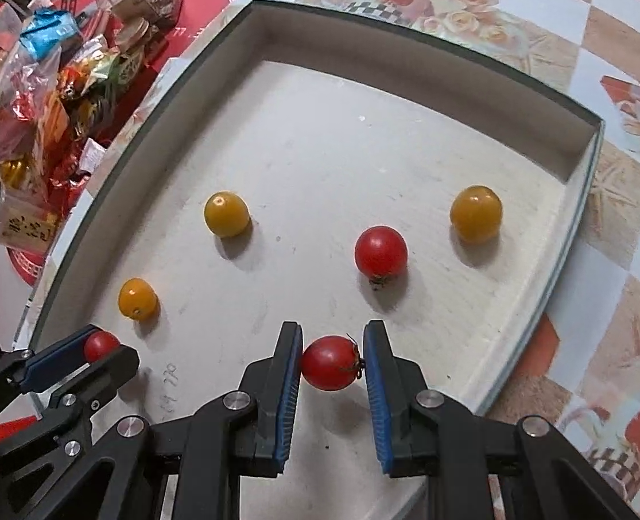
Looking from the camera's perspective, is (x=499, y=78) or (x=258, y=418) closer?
(x=258, y=418)

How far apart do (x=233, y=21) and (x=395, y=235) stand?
0.16 metres

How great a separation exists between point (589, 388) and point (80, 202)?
0.34 m

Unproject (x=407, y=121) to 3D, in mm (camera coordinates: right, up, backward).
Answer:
(44, 69, -164)

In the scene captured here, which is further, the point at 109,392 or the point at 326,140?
the point at 326,140

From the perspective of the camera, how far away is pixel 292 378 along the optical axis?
0.09 metres

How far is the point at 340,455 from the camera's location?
0.14 metres

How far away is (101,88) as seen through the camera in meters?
0.43

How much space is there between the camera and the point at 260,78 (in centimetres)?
19.6

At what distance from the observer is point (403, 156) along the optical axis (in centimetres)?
16.1

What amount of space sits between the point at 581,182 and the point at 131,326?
9.19 inches

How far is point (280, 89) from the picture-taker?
7.44 inches

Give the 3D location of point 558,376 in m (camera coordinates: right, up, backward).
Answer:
(0.104, -0.053, -0.124)

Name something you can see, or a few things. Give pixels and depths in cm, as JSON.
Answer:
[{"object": "red cherry tomato", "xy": [331, 363], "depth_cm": 11.2}, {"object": "pale wooden tray", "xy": [583, 173], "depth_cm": 11.2}]

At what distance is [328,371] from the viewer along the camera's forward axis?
112 millimetres

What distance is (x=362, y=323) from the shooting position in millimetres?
148

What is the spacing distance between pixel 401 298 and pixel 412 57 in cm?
12.0

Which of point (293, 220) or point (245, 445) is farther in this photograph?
point (293, 220)
